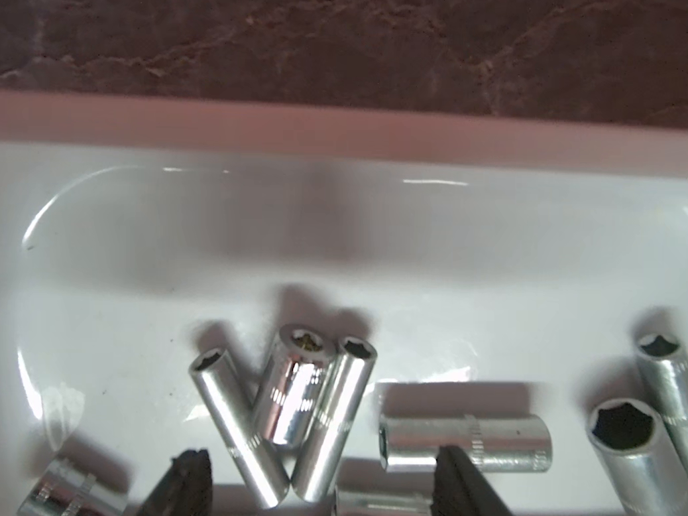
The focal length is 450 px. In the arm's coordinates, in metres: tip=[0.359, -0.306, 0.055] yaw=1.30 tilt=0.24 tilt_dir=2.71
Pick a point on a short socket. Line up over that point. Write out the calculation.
Short socket: pixel (301, 354)
Going straight down, the gripper lands at: (317, 387)
Gap right in the image ≈ -0.005 m
Gap up in the image ≈ 0.010 m
Image right, in the arm's axes = (cos(yaw), sin(yaw)) = (cos(1.30), sin(1.30)) = (0.267, 0.964)
Image up, in the arm's axes = (-sin(yaw), cos(yaw)) = (-0.964, 0.267)
Move = gap right × image right + gap up × image up = -0.005 × (0.267, 0.964) + 0.010 × (-0.964, 0.267) = (-0.011, -0.002) m
Target = tip + move = (0.359, -0.306) + (-0.011, -0.002) = (0.348, -0.308) m
Distance to move = √((-0.011)² + (-0.002)²) = 0.011 m
Already lined up (within 0.02 m)? 0.011 < 0.02, so yes
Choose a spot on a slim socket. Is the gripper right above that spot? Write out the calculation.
Slim socket: pixel (213, 371)
Going straight down, the gripper lands at: (317, 387)
Gap right in the image ≈ -0.029 m
Gap up in the image ≈ 0.004 m
Image right, in the arm's axes = (cos(yaw), sin(yaw)) = (cos(1.30), sin(1.30)) = (0.267, 0.964)
Image up, in the arm's axes = (-sin(yaw), cos(yaw)) = (-0.964, 0.267)
Move = gap right × image right + gap up × image up = -0.029 × (0.267, 0.964) + 0.004 × (-0.964, 0.267) = (-0.012, -0.027) m
Target = tip + move = (0.359, -0.306) + (-0.012, -0.027) = (0.347, -0.333) m
Distance to move = √((-0.012)² + (-0.027)²) = 0.030 m
Lined up (within 0.02 m)? 0.030 ≥ 0.02, so no
